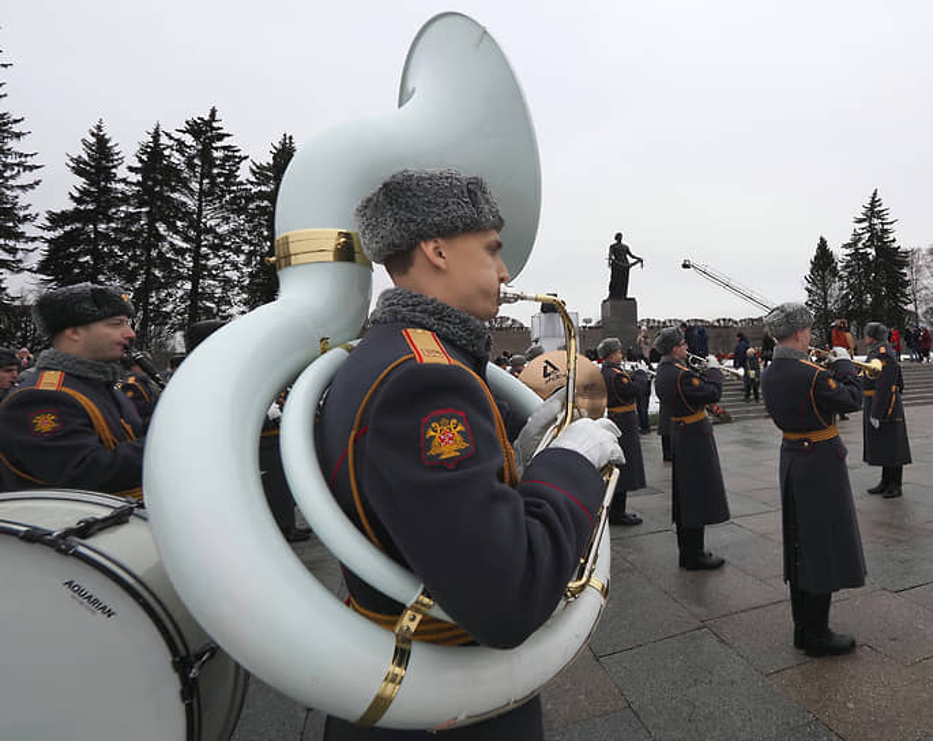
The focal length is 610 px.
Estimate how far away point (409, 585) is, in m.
1.00
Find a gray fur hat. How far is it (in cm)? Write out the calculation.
Position in the image: (422, 210)
Opposite edges: (357, 225), (492, 195)
Size in pixels = √((492 − 357)² + (225 − 195)²) = 138 px
Real size ≈ 27.0 cm
Depth = focal length × real size / size in pixels = 610 × 27.0 / 138 = 119.3 cm
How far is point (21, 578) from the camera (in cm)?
119.1
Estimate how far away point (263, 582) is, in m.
0.93
